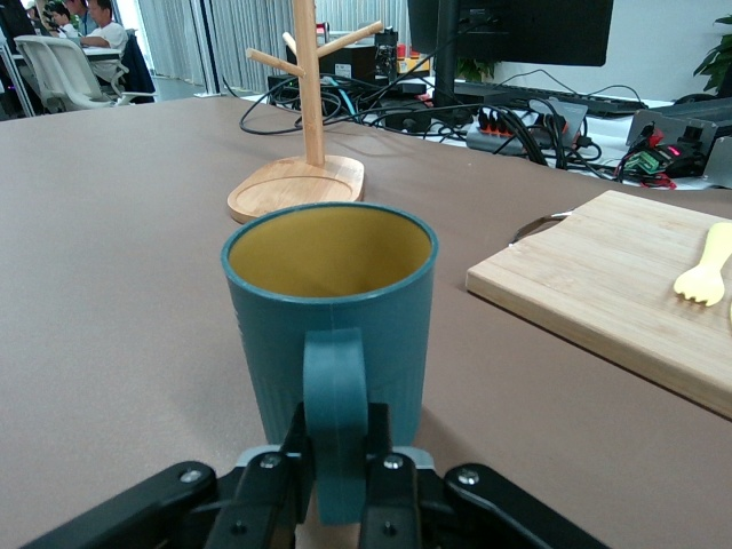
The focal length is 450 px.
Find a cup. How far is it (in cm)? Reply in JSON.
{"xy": [328, 277], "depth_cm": 21.5}
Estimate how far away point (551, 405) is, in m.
0.224
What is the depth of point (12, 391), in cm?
23.6
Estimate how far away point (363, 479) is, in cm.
13.9
